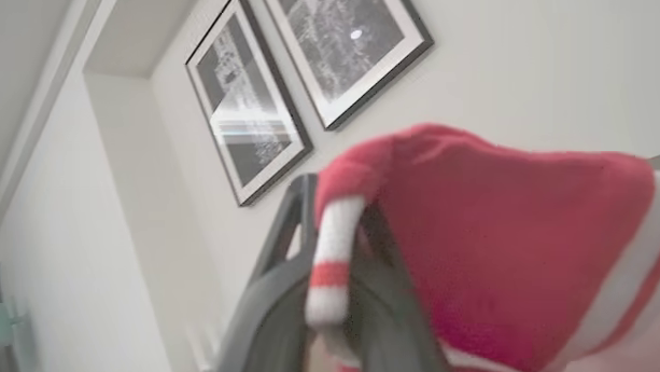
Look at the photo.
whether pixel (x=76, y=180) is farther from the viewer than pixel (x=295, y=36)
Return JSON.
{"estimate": true}

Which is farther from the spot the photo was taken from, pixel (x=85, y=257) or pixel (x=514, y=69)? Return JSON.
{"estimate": "pixel (x=85, y=257)"}

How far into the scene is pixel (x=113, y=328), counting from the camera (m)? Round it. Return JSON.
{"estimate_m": 2.0}

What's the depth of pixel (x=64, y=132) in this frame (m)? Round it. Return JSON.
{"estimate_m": 2.2}

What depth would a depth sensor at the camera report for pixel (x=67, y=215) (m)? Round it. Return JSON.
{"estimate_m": 2.3}

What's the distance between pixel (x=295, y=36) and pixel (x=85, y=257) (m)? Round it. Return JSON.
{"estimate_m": 1.3}

